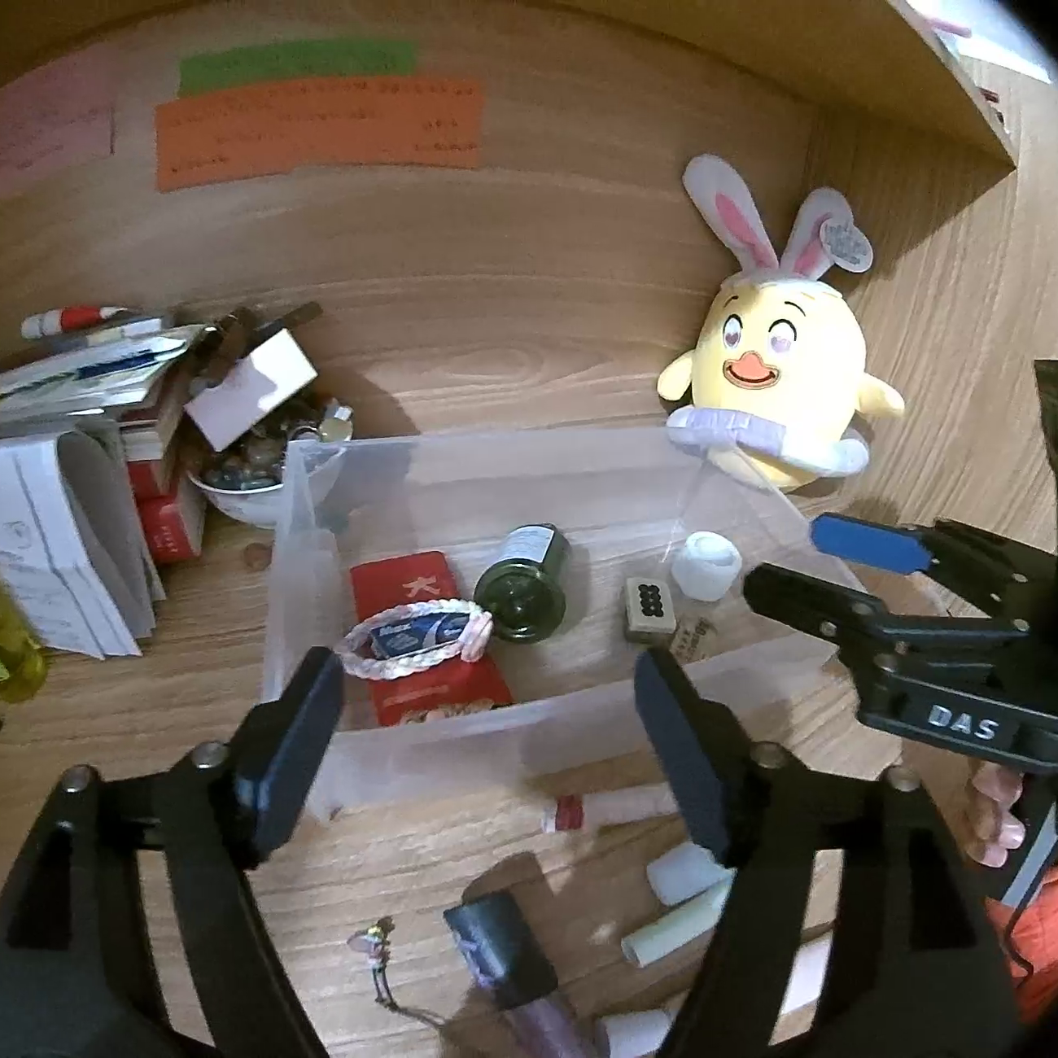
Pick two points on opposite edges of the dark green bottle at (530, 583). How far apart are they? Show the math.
Real size ≈ 3.7 cm
Opposite edges: (477, 581), (562, 585)
Apparent size = √((562 - 477)² + (585 - 581)²) = 85 px
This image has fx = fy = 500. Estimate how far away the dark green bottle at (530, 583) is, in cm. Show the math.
Depth = focal length × real size / apparent size = 500 × 3.7 / 85 = 21.8 cm
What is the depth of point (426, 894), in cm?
15.2
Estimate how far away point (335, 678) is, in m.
0.103
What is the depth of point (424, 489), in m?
0.269
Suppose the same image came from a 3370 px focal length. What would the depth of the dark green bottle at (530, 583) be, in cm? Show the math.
Depth = focal length × real size / apparent size = 3370 × 3.7 / 85 = 146.7 cm
